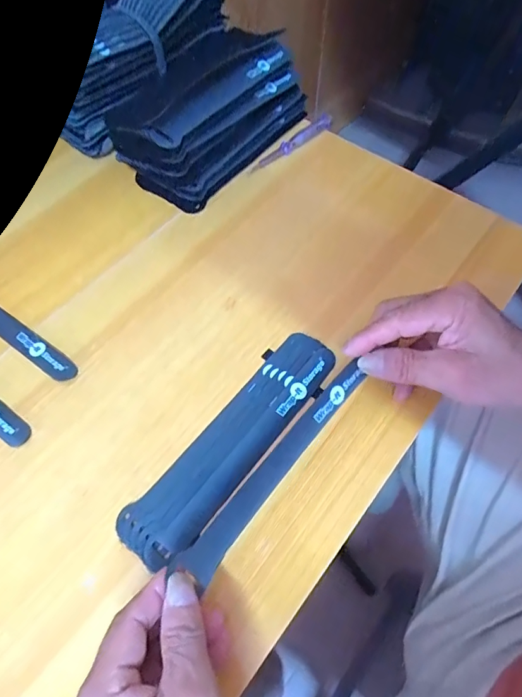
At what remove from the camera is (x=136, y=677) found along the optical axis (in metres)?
0.203

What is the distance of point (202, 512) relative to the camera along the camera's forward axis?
0.988 feet

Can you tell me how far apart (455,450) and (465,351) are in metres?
0.159

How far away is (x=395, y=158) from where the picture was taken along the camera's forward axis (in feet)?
3.735

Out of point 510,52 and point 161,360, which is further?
point 510,52

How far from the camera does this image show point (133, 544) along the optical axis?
291mm

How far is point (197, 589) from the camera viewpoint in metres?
0.247

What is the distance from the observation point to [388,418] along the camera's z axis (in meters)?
0.329

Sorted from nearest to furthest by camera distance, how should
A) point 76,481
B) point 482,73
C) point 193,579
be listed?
point 193,579 → point 76,481 → point 482,73

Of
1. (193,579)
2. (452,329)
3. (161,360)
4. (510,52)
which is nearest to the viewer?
(193,579)

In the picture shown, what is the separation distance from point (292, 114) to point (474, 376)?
362mm

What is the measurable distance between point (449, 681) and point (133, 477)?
0.281 metres

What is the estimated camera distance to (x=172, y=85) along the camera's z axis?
428 mm

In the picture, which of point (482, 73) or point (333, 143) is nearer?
point (333, 143)

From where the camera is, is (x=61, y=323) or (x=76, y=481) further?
(x=61, y=323)

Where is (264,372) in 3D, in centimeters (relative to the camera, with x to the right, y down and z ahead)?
(0.3, 1.9, 35.2)

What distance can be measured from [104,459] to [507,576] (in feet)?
1.090

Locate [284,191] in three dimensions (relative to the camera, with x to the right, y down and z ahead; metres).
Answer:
(0.024, -0.164, 0.461)

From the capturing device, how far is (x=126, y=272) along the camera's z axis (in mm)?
392

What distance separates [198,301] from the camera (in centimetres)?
37.9

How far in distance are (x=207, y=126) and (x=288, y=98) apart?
0.119 metres

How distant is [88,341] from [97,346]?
1.1 centimetres

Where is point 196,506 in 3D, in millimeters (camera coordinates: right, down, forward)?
(-44, 109, 303)
